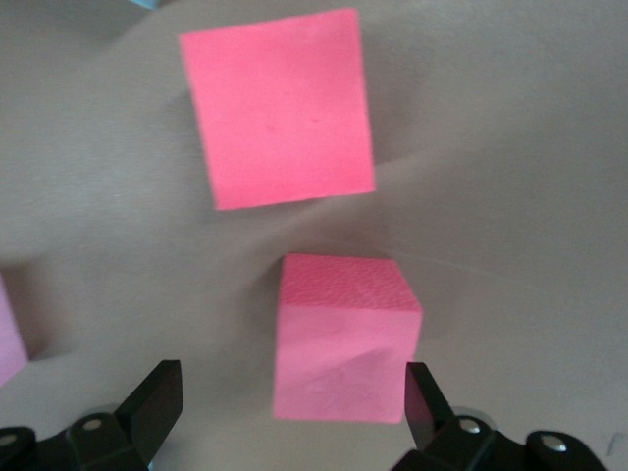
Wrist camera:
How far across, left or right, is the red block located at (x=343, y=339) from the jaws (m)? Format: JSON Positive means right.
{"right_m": 0.022}

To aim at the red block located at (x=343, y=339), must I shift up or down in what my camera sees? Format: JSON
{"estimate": "up"}

